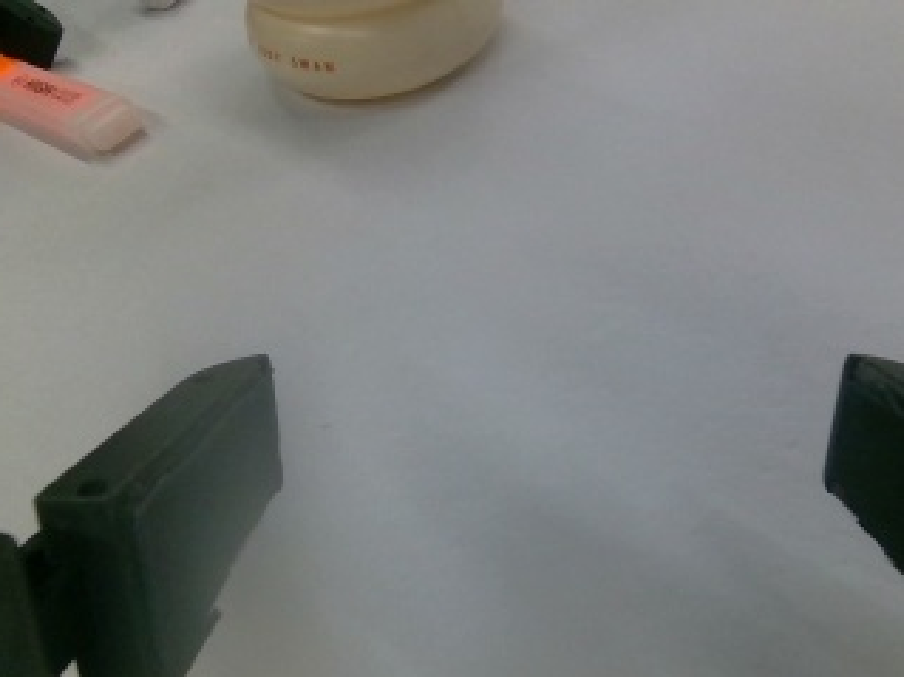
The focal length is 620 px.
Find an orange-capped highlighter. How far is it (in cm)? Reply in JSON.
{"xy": [52, 106], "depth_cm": 23.5}
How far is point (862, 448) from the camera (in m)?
0.085
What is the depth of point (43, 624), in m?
0.056
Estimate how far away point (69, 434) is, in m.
0.156
